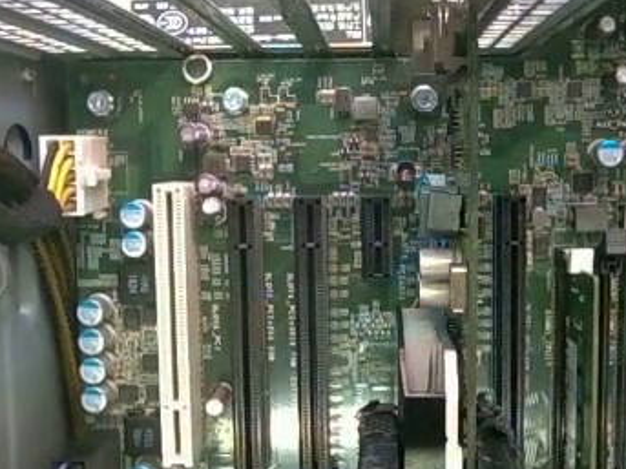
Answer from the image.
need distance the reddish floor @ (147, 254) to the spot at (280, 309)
No reddish floor in view.
